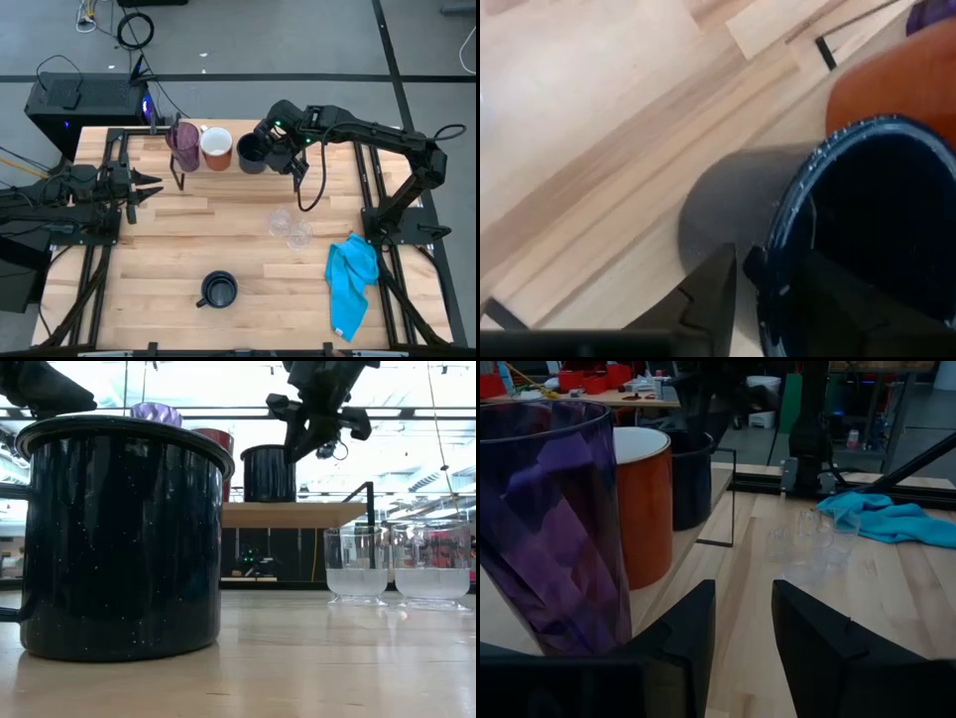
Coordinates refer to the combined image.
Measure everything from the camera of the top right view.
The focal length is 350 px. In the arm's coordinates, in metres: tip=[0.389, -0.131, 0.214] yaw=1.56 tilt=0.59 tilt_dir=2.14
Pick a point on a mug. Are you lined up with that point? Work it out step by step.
Mug: pixel (888, 237)
Where the gripper would land: (621, 207)
Offset right in the picture ≈ 0.071 m
Offset up in the picture ≈ -0.001 m
Picture right, in the arm's axes = (cos(yaw), sin(yaw)) = (cos(1.56), sin(1.56)) = (0.011, 1.000)
Picture up, in the arm's axes = (-sin(yaw), cos(yaw)) = (-1.000, 0.011)
Move = offset right × picture right + offset up × picture up = 0.071 × (0.011, 1.000) + (-0.001) × (-1.000, 0.011) = (0.002, 0.071) m
Target = tip + move = (0.389, -0.131) + (0.002, 0.071) = (0.391, -0.060) m
Length of the move = √(0.002² + 0.071²) = 0.071 m
Lined up (within 0.02 m)? 0.071 ≥ 0.02, so no
